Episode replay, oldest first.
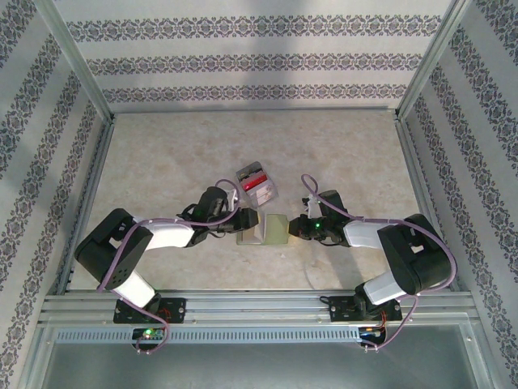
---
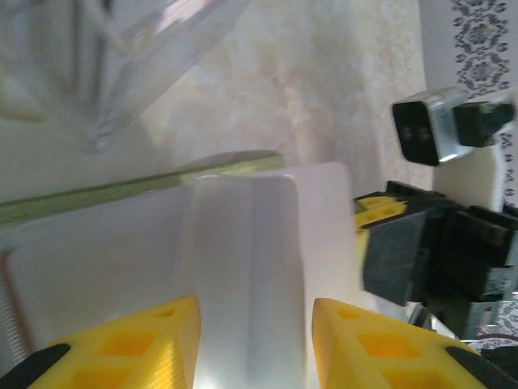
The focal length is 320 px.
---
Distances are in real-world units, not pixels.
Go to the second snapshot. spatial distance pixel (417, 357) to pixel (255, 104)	0.148 m
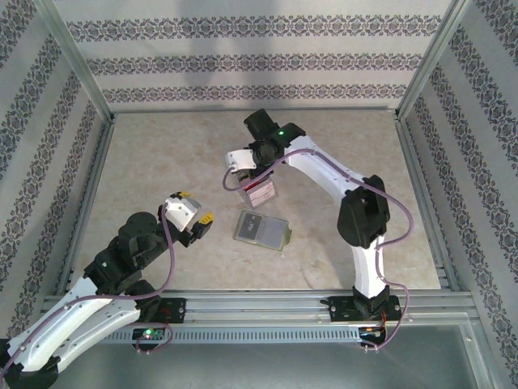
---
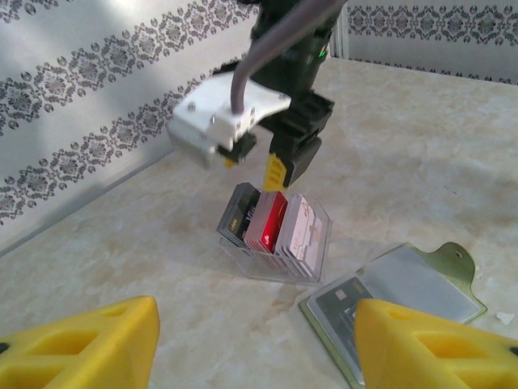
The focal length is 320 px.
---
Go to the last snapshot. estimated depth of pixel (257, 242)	0.358 m
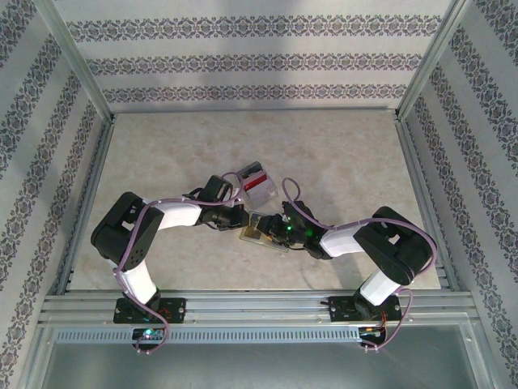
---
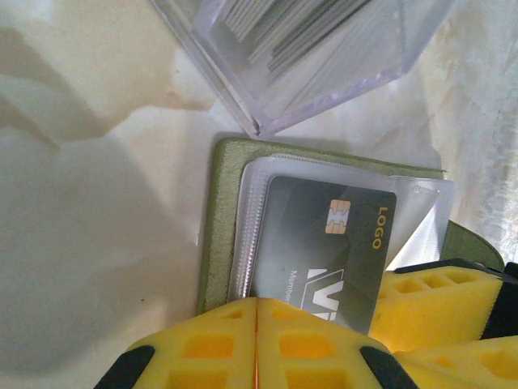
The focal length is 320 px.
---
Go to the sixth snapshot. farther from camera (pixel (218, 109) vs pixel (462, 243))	Pixel (462, 243)
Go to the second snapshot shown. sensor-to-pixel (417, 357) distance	0.060 m
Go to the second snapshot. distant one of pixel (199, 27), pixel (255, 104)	Pixel (255, 104)
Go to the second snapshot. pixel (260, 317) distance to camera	0.108 m
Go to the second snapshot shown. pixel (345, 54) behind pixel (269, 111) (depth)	0.085 m
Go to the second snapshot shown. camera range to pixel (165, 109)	0.133 m
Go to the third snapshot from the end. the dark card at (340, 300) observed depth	0.343 m
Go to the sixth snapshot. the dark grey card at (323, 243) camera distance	0.099 m
